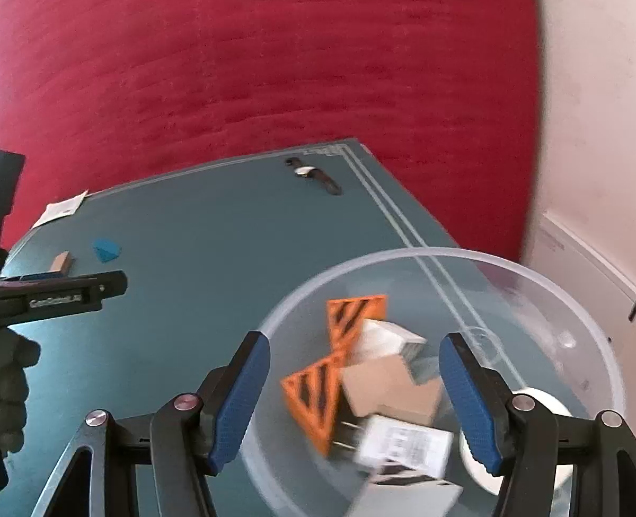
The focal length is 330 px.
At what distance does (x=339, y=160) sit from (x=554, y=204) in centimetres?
61.0

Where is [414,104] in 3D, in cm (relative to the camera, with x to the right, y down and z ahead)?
(20.2, -33.3, 62.8)

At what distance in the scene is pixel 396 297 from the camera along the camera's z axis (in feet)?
0.82

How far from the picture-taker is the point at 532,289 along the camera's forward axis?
7.92 inches

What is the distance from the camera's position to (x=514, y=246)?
856 millimetres

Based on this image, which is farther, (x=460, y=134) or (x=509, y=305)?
(x=460, y=134)

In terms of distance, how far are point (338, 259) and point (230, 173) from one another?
1.157 ft

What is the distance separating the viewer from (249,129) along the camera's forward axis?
2.078ft

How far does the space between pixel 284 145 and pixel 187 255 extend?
393mm

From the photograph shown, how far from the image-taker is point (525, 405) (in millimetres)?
64

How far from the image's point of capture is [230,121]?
622mm

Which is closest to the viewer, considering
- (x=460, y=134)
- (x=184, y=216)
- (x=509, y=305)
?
(x=509, y=305)

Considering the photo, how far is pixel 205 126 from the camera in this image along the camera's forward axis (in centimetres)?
62.1

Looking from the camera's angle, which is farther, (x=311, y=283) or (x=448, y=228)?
(x=448, y=228)

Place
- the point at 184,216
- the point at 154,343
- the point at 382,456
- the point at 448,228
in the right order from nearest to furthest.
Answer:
1. the point at 382,456
2. the point at 154,343
3. the point at 184,216
4. the point at 448,228

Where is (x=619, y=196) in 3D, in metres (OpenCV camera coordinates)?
(0.631, -0.129, 0.459)

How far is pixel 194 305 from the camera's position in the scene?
278 millimetres

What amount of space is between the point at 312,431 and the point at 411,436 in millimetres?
50

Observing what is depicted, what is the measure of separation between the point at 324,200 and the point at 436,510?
0.37 m

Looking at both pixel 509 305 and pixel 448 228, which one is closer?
pixel 509 305

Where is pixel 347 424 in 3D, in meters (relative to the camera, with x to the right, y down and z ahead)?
(0.014, 0.089, 0.158)

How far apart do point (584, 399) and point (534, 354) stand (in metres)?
0.05

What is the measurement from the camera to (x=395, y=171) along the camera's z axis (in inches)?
27.71
